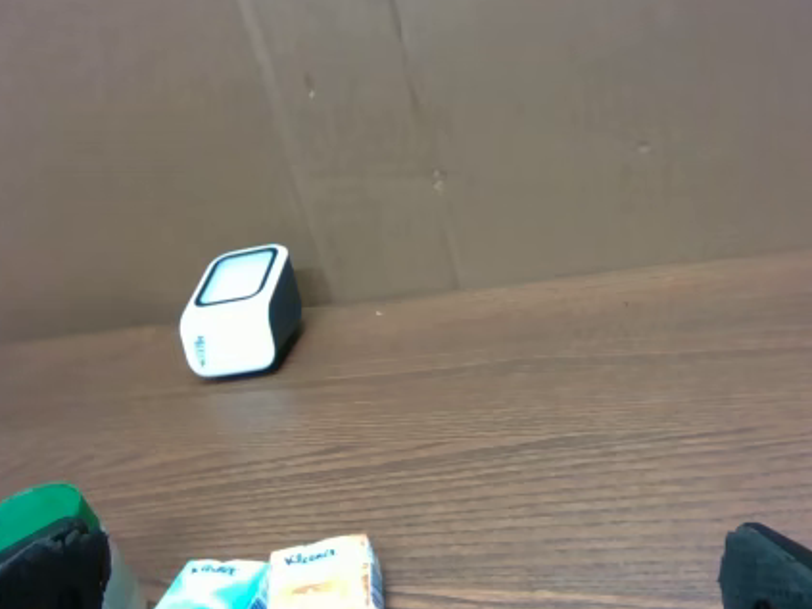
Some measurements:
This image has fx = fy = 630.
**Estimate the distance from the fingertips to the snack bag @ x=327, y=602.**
~220 mm

